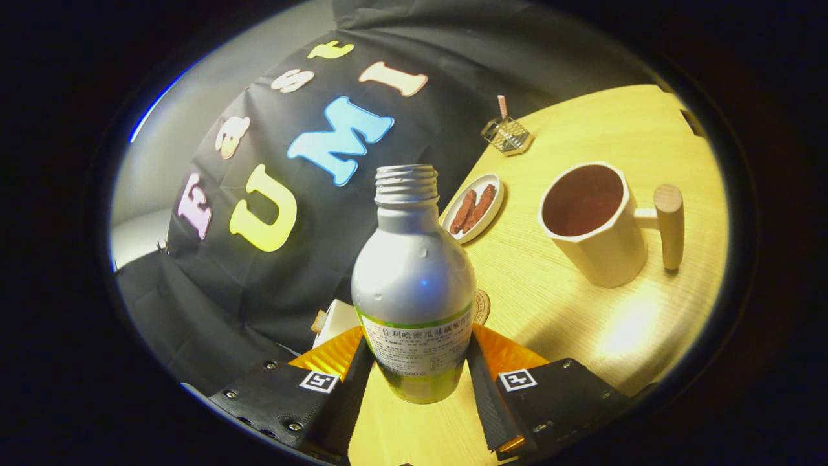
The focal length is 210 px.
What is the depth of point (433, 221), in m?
0.093
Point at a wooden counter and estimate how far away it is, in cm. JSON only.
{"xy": [582, 310], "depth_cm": 16.4}
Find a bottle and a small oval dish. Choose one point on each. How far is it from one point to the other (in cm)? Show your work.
Bottle: at (414, 291), depth: about 8.2 cm
Small oval dish: at (474, 207), depth: about 49.6 cm
Gap across the image: about 17.8 cm
Depth gap = 49.6 - 8.2 = 41.4 cm
Total distance = sqrt(gap across the image^2 + depth gap^2) = sqrt(17.8^2 + 41.4^2) = 45.1 cm
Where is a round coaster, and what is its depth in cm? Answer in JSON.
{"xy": [482, 305], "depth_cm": 29.6}
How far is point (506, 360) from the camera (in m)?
0.086
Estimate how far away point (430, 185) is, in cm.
8.7
